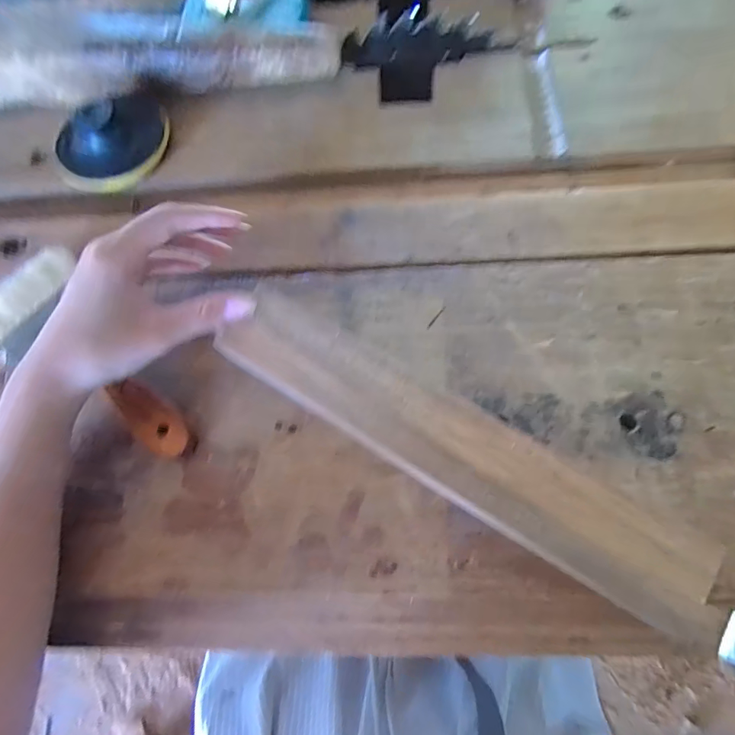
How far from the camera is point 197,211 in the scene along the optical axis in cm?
24.0

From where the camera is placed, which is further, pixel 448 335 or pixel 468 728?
pixel 468 728

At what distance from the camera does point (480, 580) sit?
0.786 feet

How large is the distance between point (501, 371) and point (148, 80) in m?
0.349

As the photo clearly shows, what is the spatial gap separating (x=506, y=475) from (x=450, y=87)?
12.29 inches

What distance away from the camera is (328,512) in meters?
0.255

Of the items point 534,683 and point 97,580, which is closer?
point 97,580

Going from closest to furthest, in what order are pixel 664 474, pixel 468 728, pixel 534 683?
pixel 664 474
pixel 468 728
pixel 534 683

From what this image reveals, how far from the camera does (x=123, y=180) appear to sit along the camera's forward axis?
0.331 meters

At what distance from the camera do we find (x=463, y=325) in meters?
0.287

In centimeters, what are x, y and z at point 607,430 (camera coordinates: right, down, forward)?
(14.2, 3.7, 25.8)

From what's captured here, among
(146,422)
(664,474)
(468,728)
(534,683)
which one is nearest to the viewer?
(664,474)

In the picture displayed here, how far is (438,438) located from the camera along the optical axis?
23.1cm

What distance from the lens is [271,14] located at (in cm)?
35.3

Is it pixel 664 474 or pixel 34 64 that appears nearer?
pixel 664 474

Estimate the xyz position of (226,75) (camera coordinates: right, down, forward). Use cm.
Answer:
(-11.2, -23.2, 34.6)

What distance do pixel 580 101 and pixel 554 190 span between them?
9.1 centimetres

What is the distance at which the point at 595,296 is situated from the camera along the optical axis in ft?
0.943

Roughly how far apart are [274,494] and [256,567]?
0.041m

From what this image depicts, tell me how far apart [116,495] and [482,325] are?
0.828ft

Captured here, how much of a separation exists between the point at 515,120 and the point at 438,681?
18.08 inches

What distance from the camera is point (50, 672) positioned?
917 millimetres

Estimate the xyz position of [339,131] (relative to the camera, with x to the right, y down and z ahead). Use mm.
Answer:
(-22, -190, 352)
